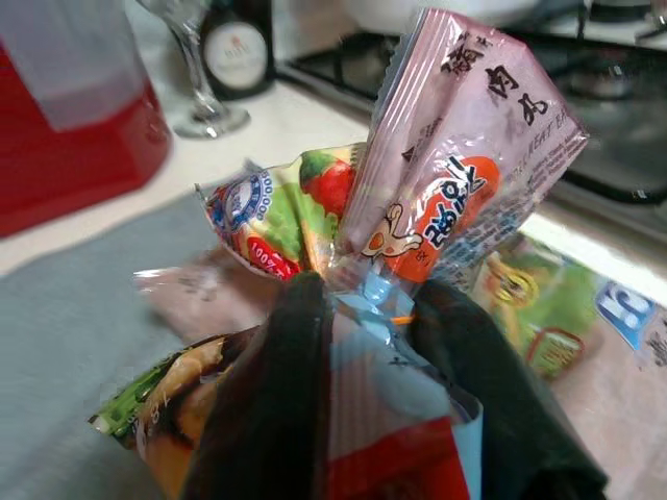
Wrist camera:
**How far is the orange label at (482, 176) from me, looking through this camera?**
87 mm

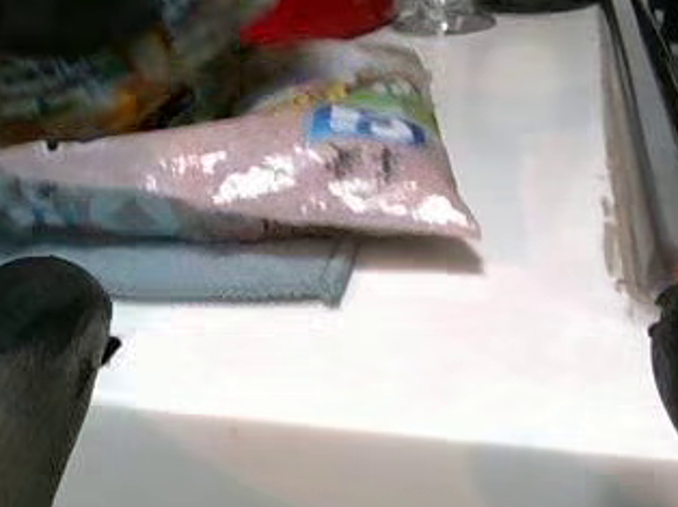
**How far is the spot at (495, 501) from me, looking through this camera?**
158 mm

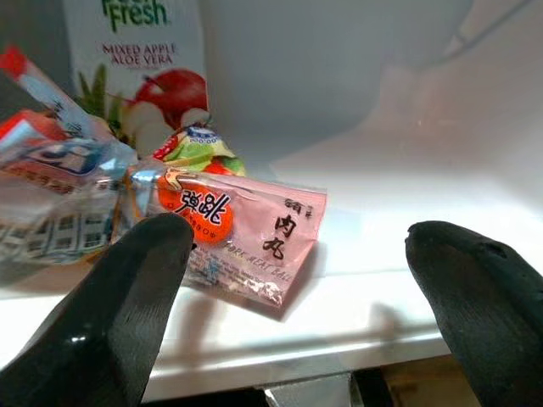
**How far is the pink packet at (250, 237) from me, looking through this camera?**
132 mm

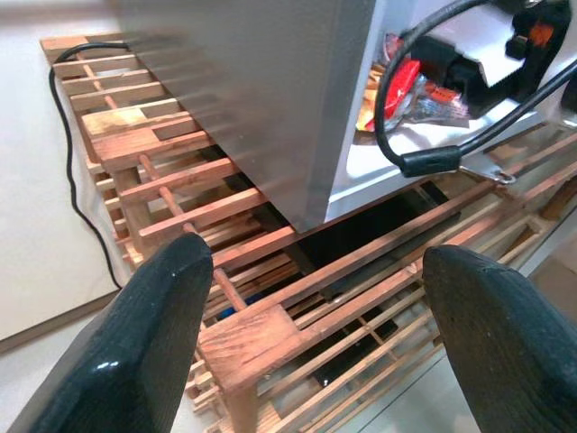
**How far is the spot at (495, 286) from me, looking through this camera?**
70 mm

